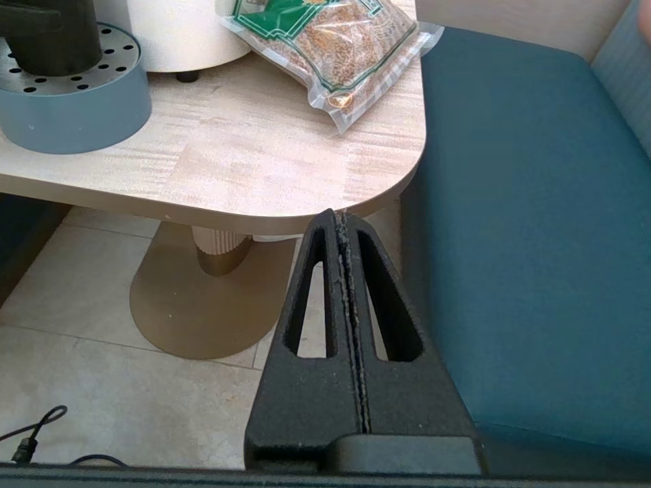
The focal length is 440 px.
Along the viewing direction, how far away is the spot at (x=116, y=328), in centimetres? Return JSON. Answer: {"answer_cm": 98.6}
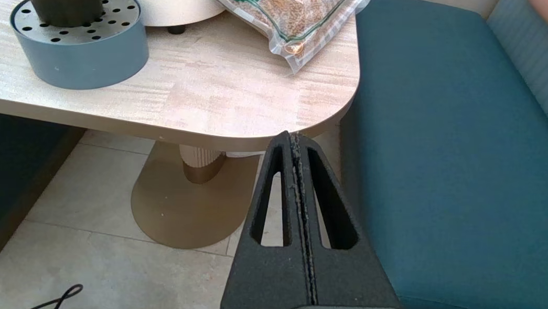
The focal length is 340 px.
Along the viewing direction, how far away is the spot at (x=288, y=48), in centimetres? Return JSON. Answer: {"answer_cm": 37.3}
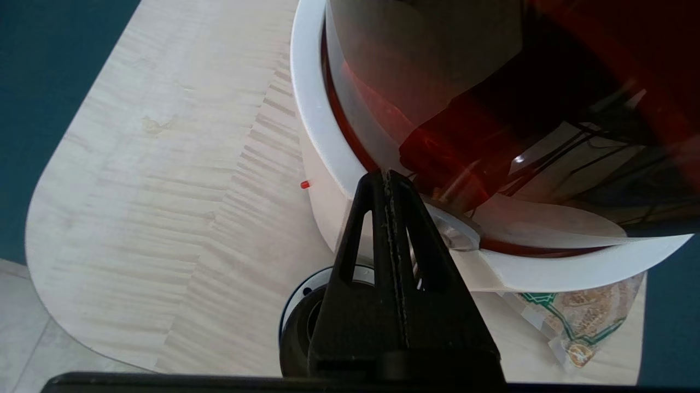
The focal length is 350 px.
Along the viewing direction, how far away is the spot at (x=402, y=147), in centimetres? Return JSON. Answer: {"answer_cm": 11.8}
